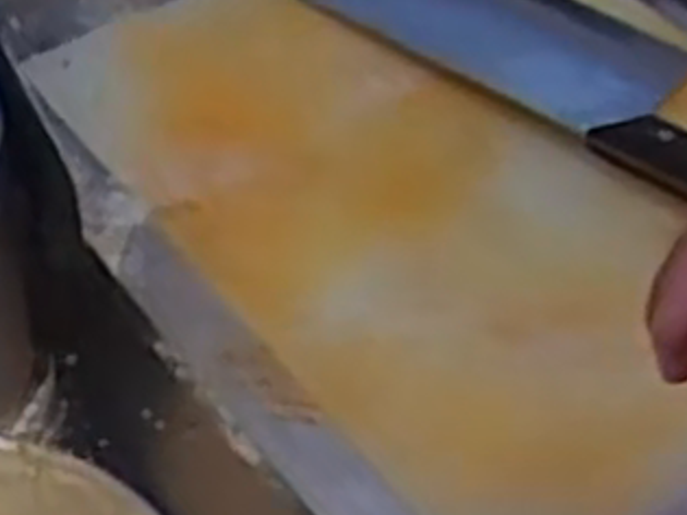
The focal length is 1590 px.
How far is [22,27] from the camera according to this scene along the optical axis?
75.4cm

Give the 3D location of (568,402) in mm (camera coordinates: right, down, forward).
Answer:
(85, 55, 615)

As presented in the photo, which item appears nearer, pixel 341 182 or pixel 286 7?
pixel 341 182

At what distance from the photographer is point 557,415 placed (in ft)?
2.001

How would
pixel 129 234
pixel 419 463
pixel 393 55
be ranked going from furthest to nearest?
pixel 393 55, pixel 129 234, pixel 419 463

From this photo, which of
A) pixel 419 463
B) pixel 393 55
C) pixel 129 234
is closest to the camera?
pixel 419 463

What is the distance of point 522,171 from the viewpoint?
70.2cm

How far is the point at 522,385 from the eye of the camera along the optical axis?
24.36 inches

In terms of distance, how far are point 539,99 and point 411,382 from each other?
0.175 meters

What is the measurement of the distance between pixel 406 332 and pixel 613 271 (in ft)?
0.304

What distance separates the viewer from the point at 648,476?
593 millimetres

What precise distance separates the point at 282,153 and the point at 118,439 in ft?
0.526

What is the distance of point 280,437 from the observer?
0.597 meters

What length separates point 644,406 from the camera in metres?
0.613

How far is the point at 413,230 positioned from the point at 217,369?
0.366 ft

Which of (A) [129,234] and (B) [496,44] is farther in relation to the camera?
(B) [496,44]

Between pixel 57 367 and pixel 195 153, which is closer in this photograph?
pixel 195 153

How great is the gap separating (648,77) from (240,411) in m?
0.259

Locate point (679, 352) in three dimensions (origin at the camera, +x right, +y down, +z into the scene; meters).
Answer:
(0.092, 0.026, 0.447)

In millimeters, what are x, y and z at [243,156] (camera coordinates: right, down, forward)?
(-44, -45, 703)

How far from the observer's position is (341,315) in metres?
0.638

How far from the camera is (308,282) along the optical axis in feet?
2.153

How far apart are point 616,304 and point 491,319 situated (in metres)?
0.051
